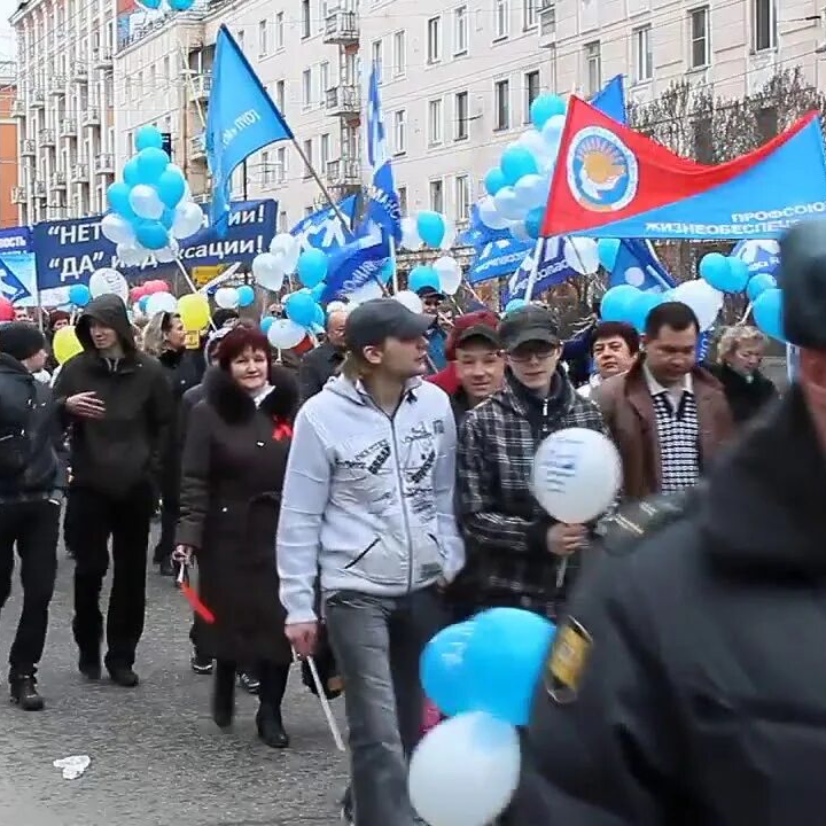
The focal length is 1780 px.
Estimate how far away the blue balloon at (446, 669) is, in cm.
332.4
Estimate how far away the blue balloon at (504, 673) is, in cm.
314.3
